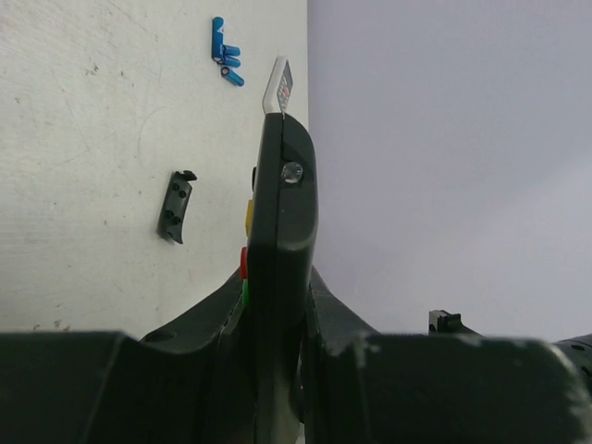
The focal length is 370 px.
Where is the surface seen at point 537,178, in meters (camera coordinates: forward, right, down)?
(0.737, 0.499, -0.099)

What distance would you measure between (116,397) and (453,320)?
0.224 m

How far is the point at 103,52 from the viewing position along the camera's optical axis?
0.734 feet

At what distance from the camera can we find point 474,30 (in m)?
0.763

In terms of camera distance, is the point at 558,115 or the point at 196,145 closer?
the point at 196,145

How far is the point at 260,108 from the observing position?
50.6 centimetres

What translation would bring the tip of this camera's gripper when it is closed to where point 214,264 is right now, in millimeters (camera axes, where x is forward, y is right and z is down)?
(219, -76, 21)

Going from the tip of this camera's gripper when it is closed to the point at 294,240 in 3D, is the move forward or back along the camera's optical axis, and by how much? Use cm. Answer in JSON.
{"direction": "back", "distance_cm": 7.7}

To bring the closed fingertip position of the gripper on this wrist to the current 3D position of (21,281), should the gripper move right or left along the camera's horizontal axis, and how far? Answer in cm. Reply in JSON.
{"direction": "left", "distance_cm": 12.6}

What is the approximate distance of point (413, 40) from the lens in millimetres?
794

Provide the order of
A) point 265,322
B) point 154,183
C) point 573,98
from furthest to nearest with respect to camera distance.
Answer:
point 573,98 → point 154,183 → point 265,322

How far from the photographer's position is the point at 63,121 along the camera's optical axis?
19.5cm

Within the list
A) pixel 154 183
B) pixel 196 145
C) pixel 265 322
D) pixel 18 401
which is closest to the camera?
pixel 18 401

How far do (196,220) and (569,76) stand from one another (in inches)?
31.71

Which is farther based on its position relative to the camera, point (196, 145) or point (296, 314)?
point (196, 145)

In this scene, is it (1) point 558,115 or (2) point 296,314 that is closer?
(2) point 296,314

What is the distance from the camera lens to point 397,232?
2.648 ft

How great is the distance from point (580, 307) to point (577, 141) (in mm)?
334

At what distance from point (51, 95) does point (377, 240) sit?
2.332 feet

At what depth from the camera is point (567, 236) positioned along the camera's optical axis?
72.6 cm

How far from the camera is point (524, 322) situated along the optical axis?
29.44 inches

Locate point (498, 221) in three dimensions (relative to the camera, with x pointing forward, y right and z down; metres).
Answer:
(0.756, 0.427, -0.010)

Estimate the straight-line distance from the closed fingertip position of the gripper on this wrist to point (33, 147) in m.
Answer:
0.140

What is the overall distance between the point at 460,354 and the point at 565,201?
876mm

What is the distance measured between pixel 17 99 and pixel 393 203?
728mm

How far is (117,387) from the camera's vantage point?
0.032 metres

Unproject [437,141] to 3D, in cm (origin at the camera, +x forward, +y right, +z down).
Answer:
(78.4, 30.9, -18.4)
